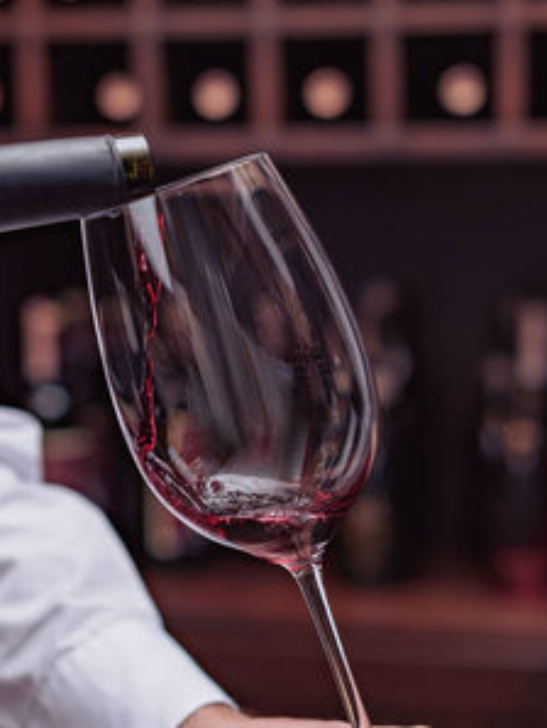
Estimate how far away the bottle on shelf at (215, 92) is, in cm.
181.8
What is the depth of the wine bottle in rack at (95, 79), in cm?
189.6
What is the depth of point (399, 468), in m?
1.896
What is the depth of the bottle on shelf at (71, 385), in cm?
190.3
